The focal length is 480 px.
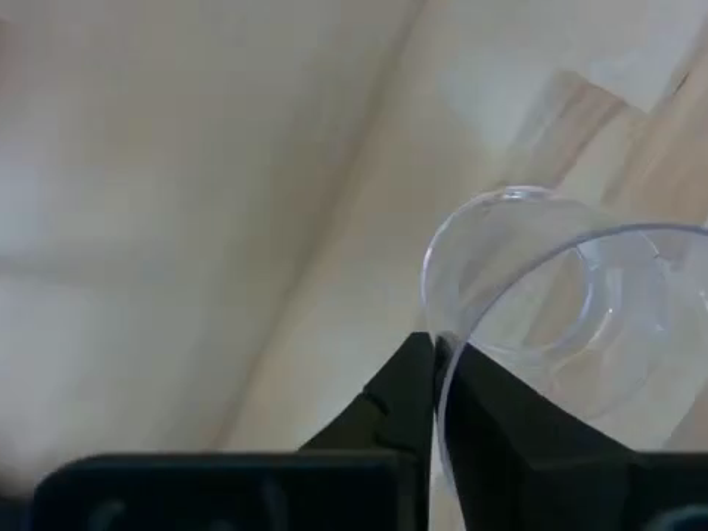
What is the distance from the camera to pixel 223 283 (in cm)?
19.7

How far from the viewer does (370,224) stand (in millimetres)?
189

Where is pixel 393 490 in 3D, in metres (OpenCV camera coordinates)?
(0.003, 0.017, 0.035)

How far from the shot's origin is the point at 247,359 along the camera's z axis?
0.204 metres

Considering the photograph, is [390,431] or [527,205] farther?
[527,205]

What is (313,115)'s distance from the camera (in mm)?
181

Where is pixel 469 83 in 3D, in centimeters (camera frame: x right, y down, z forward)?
(4.3, -6.8, 17.5)

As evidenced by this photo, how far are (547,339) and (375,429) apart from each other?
0.152 meters

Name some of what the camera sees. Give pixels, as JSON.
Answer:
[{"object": "small clear glass cup", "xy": [624, 317]}]

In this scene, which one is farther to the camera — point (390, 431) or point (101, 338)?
point (101, 338)

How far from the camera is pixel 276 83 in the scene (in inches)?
7.04

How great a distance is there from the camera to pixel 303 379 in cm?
20.5

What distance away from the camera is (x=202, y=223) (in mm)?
192

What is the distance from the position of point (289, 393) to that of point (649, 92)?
187 millimetres

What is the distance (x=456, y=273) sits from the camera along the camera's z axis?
191 mm

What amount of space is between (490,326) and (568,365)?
0.038 m

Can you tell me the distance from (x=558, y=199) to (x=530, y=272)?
0.031 meters
